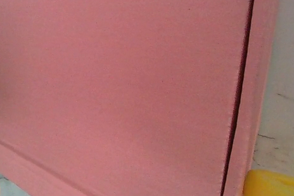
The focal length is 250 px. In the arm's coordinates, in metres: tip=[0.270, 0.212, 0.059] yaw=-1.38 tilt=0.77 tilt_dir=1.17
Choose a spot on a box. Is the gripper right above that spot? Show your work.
Box: pixel (119, 70)
Where the gripper would land: (147, 168)
Gap right in the image ≈ -0.014 m
Gap up in the image ≈ 0.041 m
Image right, in the arm's axes = (cos(yaw), sin(yaw)) = (cos(-1.38), sin(-1.38)) = (0.190, -0.982)
Image up, in the arm's axes = (-sin(yaw), cos(yaw)) = (0.982, 0.190)
Move = gap right × image right + gap up × image up = -0.014 × (0.190, -0.982) + 0.041 × (0.982, 0.190) = (0.038, 0.022) m
Target = tip + move = (0.270, 0.212) + (0.038, 0.022) = (0.308, 0.234) m
Length of the move = √(0.038² + 0.022²) = 0.044 m
Lined up (within 0.02 m)? 0.044 ≥ 0.02, so no
